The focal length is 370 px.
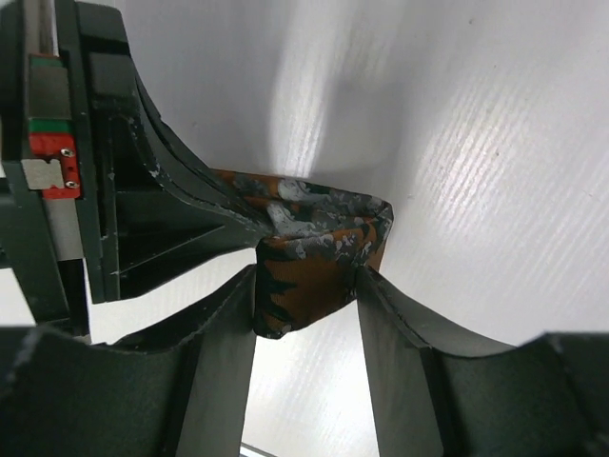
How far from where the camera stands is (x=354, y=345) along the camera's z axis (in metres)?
0.250

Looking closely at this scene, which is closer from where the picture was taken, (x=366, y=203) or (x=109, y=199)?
(x=109, y=199)

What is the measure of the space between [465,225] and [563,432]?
0.180 metres

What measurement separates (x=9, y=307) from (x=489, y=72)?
37.5 cm

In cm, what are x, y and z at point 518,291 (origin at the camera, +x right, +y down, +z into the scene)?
(12.0, 2.9, 20.9)

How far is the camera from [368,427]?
0.922 ft

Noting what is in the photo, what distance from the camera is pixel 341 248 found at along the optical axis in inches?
5.43

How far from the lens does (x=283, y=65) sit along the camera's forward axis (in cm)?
18.2

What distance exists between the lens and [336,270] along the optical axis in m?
0.139

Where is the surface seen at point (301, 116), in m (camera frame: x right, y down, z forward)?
(-0.004, -0.065, 0.191)

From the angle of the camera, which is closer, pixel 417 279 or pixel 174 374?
pixel 174 374

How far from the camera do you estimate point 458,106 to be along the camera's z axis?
0.570ft

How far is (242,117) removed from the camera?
0.198 metres

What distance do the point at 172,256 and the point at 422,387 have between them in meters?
0.139

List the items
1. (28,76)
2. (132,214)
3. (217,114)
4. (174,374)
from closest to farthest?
(174,374) < (28,76) < (132,214) < (217,114)

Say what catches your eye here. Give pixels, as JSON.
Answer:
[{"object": "tie", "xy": [324, 228]}]

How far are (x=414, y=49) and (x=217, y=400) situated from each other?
0.165m

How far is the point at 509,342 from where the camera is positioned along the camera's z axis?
0.737 feet
